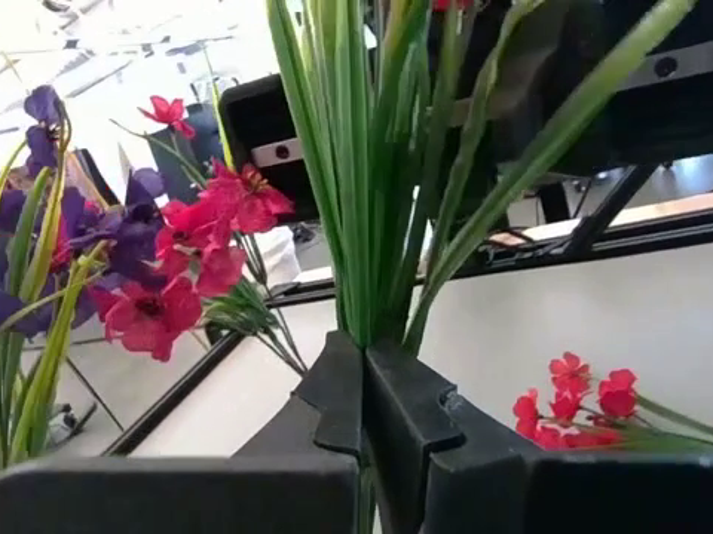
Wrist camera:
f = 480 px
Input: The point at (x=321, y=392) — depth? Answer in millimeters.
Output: 72 millimeters
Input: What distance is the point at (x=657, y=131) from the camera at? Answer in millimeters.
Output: 170 millimeters
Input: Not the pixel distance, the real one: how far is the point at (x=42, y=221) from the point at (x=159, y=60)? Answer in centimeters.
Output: 397.9 centimeters
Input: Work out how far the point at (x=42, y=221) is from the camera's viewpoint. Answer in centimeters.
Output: 18.0 centimeters
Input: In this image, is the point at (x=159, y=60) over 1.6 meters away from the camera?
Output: yes
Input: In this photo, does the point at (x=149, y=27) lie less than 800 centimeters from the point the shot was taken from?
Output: yes
